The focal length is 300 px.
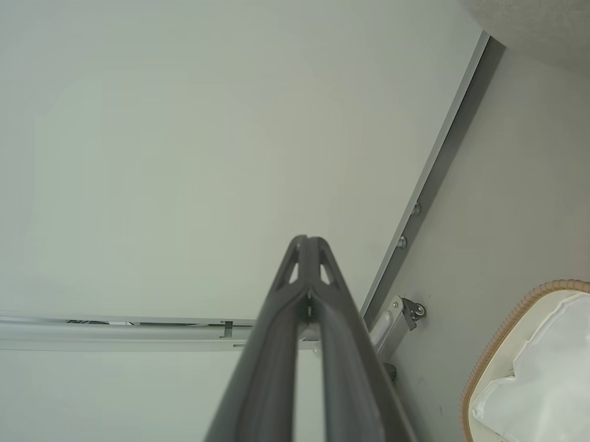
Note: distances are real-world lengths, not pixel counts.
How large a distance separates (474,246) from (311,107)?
434mm

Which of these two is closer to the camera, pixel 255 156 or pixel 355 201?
pixel 255 156

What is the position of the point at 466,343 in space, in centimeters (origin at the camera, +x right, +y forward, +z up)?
(35.2, 60.8, -25.2)

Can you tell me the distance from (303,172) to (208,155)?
0.660 feet

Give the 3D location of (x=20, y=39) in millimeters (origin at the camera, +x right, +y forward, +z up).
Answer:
(-439, 459, 291)

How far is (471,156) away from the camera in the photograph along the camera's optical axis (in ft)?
2.102

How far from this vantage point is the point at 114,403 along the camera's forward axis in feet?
2.016

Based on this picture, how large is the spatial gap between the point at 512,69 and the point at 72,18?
770mm

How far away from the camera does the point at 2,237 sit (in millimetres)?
635

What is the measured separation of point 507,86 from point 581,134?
189mm

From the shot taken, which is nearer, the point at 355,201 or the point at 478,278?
the point at 478,278

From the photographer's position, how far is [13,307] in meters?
0.743

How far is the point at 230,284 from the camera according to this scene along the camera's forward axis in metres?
0.806

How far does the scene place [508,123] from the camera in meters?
0.553

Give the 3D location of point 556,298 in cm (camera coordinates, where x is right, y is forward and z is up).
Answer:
(29.1, 32.3, -8.6)

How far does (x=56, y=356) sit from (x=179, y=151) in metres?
0.542

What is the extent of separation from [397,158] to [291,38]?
0.324 m

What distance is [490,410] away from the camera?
0.400 meters

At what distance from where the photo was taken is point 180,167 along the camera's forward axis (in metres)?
0.613

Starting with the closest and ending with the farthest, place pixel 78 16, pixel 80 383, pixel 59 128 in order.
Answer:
1. pixel 78 16
2. pixel 59 128
3. pixel 80 383

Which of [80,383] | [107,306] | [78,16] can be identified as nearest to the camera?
[78,16]

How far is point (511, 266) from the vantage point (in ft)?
1.712
